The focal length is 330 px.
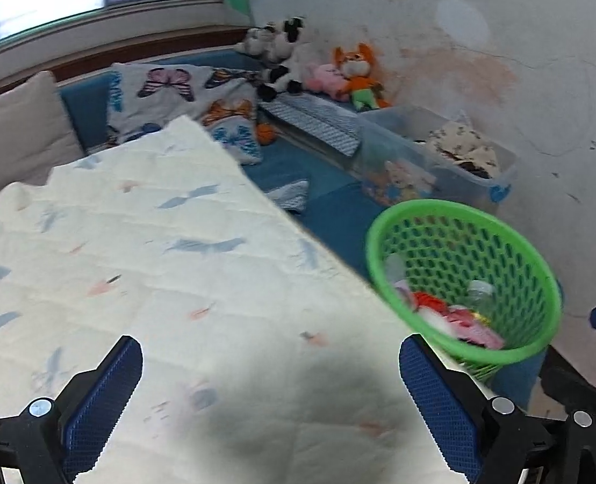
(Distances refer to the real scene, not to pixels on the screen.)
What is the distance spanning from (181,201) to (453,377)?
0.403m

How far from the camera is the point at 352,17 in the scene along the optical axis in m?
1.046

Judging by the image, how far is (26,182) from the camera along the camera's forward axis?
2.644 ft

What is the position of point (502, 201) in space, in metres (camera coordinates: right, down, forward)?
(0.647, -0.127, 0.894)

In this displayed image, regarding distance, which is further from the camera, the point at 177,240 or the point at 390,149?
the point at 390,149

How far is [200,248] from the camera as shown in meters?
0.355

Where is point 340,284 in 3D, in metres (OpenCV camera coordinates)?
(0.043, 0.043, 0.329)

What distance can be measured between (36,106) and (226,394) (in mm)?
1119

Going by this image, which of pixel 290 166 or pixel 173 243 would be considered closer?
pixel 173 243

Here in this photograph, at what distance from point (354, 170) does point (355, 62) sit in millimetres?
409

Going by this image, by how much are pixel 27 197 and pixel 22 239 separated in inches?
4.55

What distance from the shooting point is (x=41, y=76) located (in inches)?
29.98

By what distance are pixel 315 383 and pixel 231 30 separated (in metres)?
1.707

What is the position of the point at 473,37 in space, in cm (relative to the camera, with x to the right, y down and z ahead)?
(53.6, -60.3, 74.5)

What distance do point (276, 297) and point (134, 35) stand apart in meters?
1.876

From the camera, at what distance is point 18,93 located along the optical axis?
0.716m

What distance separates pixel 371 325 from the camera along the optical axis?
0.295 meters

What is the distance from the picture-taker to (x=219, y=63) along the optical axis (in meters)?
1.214

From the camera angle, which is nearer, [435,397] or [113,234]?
[435,397]

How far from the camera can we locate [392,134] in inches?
31.57

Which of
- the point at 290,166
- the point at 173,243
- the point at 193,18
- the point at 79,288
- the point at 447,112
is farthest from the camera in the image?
the point at 193,18

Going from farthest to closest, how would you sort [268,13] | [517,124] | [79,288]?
[268,13], [517,124], [79,288]

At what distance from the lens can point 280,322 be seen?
0.291 m
